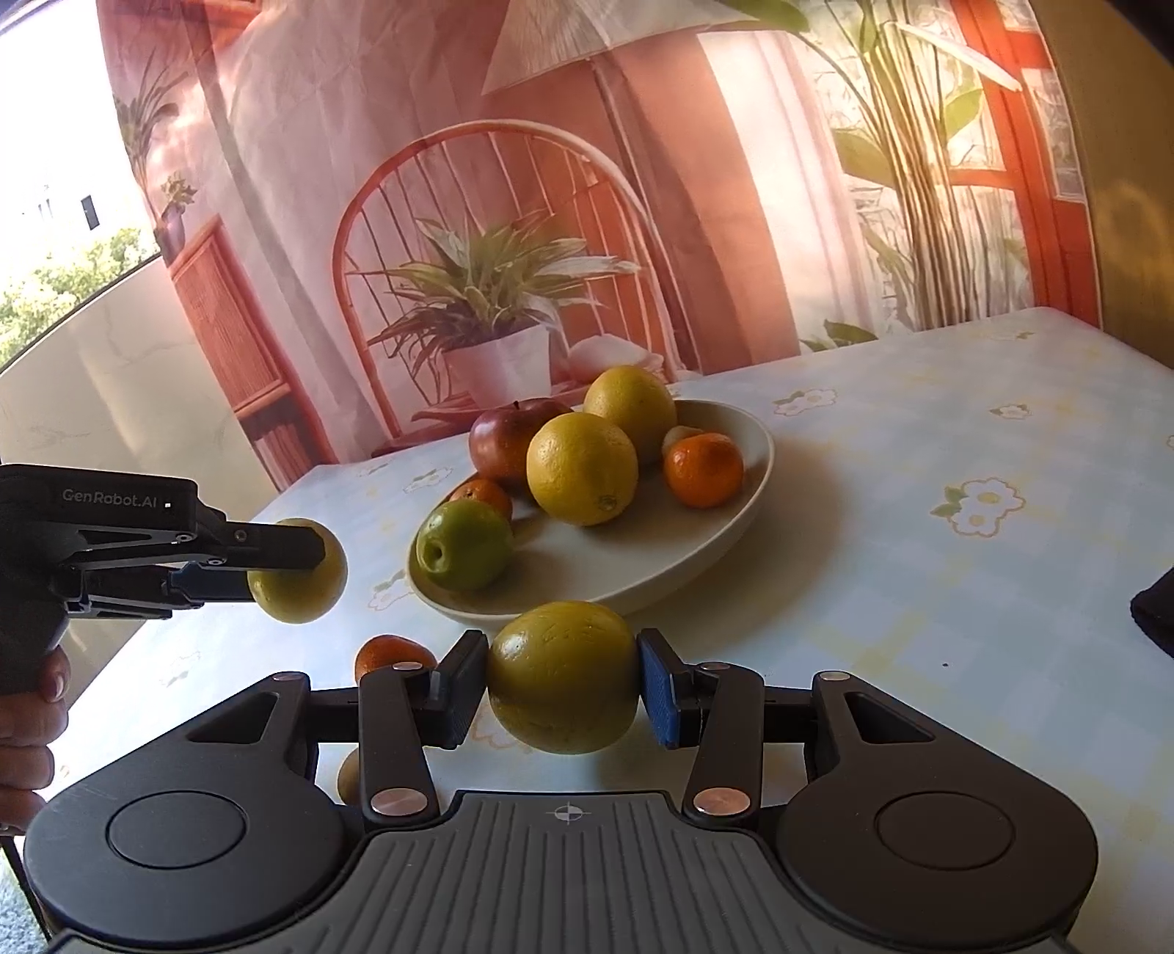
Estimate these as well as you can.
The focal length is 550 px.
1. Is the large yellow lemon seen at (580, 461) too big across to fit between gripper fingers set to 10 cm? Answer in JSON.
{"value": false}
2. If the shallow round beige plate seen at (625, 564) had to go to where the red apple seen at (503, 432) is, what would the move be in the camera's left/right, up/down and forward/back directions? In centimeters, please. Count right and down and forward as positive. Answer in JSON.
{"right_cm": -6.3, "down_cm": -7.0, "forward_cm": 5.6}
